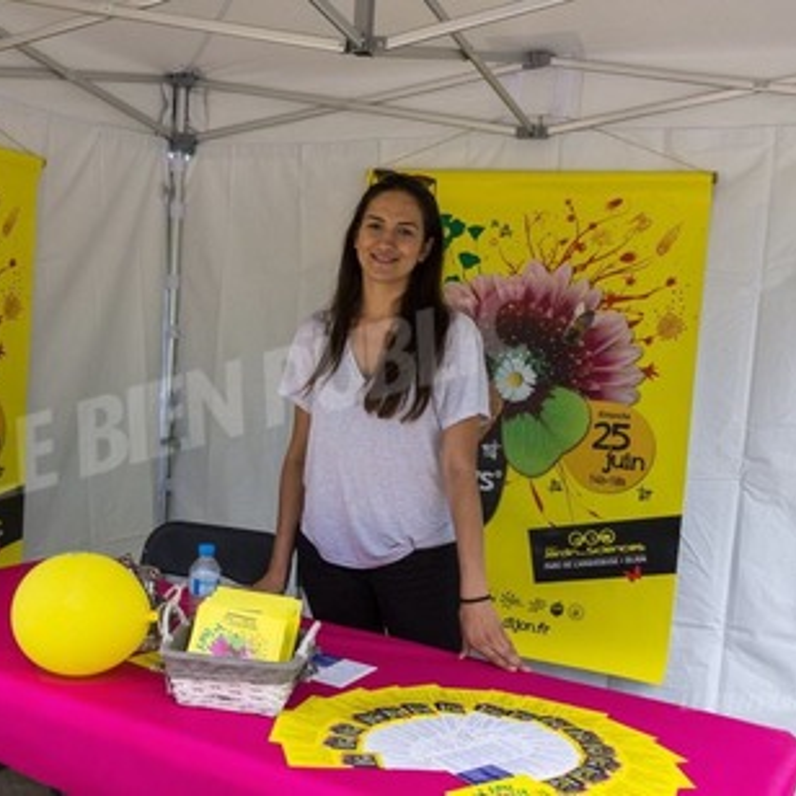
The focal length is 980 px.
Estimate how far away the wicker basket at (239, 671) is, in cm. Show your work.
Opposite edges: (159, 654), (313, 654)
Real size ≈ 20.3 cm
Apparent size = 313 - 159 = 154 px
Depth = focal length * real size / apparent size = 980 * 20.3 / 154 = 129.2 cm
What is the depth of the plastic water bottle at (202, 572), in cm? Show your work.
Opposite edges: (211, 542), (193, 612)
Real size ≈ 13.0 cm
Apparent size = sqrt((211 - 193)^2 + (612 - 542)^2) = 72 px
Depth = focal length * real size / apparent size = 980 * 13.0 / 72 = 176.9 cm
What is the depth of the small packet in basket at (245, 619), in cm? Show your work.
Opposite edges: (194, 617), (300, 632)
Real size ≈ 14.6 cm
Apparent size = sqrt((300 - 194)^2 + (632 - 617)^2) = 107 px
Depth = focal length * real size / apparent size = 980 * 14.6 / 107 = 133.7 cm
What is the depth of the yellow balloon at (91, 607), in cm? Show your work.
Opposite edges: (9, 614), (155, 614)
Real size ≈ 20.9 cm
Apparent size = 155 - 9 = 146 px
Depth = focal length * real size / apparent size = 980 * 20.9 / 146 = 140.3 cm
